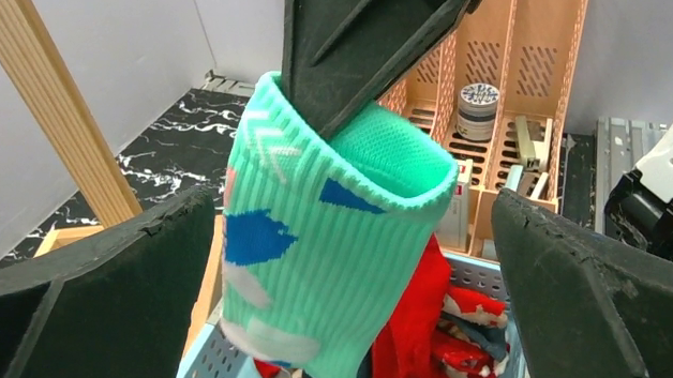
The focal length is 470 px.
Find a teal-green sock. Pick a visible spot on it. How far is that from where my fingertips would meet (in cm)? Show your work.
Where the fingertips would meet: pixel (351, 196), depth ≈ 14.9 cm
Teal-green sock: pixel (338, 203), depth ≈ 14.9 cm
Forward = object depth − fingertip depth = 14.9 − 14.9 = 0.0 cm
Right of the fingertips ≈ -0.4 cm
Down from the fingertips ≈ 0.2 cm
Total distance = √(forward² + right² + down²) = √(0.0² + (-0.4)² + 0.2²) = 0.4 cm
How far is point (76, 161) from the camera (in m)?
0.477
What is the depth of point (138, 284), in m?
0.098
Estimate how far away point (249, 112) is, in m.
0.160
